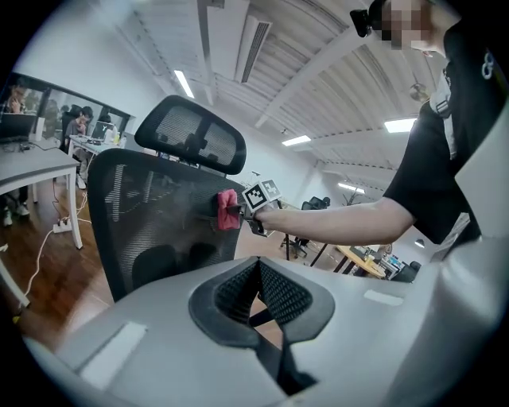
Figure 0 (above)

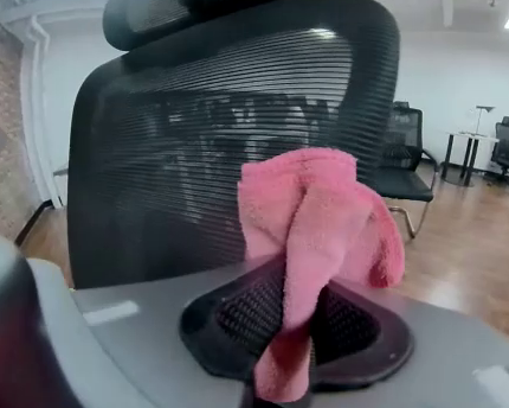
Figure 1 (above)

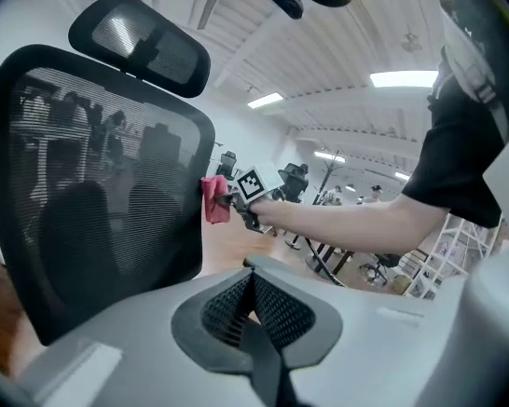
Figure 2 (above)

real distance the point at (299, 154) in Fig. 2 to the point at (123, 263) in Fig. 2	4.986 meters.
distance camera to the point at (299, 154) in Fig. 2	4.530 meters.
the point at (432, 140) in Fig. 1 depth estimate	1.935 meters.
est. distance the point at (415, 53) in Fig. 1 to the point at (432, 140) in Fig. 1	1.616 meters.
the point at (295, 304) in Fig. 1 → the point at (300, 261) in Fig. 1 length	0.027 meters.
